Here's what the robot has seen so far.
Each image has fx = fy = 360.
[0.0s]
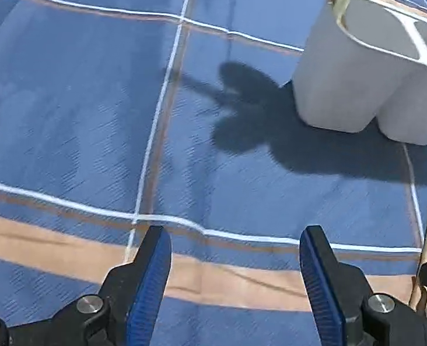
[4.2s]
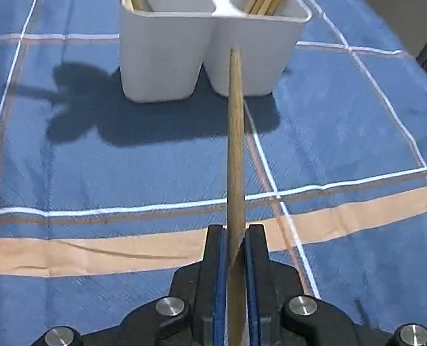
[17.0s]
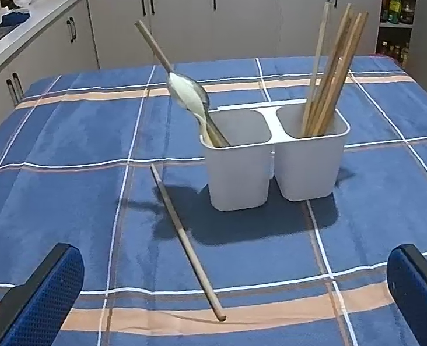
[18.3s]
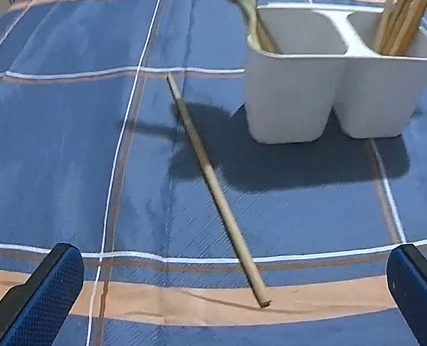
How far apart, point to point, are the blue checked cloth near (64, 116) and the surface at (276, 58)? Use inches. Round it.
8 in

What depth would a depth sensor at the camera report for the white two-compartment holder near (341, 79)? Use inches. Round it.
9 in

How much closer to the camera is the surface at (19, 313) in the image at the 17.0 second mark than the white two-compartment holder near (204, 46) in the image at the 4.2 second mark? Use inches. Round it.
7 in

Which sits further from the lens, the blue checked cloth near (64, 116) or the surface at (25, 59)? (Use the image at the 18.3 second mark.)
the surface at (25, 59)

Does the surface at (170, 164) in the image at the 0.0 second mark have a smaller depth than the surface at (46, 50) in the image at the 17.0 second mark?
yes

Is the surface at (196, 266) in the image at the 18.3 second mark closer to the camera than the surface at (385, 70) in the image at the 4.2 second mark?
yes

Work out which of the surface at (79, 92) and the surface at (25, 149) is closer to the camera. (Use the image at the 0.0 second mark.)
the surface at (25, 149)

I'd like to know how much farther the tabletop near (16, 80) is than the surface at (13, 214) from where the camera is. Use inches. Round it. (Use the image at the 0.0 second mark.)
2 in

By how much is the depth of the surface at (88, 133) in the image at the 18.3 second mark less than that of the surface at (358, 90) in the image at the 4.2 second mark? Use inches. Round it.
3 in

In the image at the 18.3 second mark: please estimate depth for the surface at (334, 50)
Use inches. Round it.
10 in

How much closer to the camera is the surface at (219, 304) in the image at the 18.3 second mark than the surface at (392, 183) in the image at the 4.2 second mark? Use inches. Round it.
4 in

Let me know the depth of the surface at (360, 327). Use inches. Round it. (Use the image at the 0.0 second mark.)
3 in

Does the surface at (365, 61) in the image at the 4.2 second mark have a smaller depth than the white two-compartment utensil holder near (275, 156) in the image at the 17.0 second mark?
no

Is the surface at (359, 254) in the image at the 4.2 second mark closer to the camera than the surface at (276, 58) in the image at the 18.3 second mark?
no

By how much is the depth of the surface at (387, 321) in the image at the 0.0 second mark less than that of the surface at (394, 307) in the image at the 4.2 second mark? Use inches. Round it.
6 in

